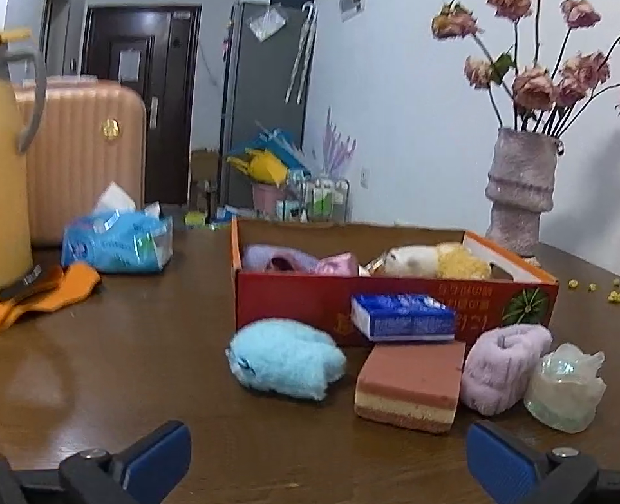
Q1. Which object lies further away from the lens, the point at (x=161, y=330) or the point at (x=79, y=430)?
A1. point at (x=161, y=330)

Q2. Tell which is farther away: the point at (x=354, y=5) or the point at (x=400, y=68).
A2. point at (x=354, y=5)

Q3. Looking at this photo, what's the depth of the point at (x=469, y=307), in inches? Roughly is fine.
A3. 17

